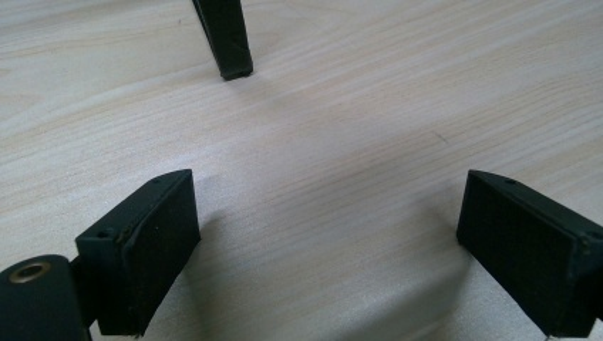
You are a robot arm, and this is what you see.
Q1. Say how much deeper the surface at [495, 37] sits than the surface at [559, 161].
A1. about 40 mm

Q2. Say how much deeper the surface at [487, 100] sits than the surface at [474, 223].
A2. about 69 mm

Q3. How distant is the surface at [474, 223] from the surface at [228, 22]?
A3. about 125 mm

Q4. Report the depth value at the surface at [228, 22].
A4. about 135 mm

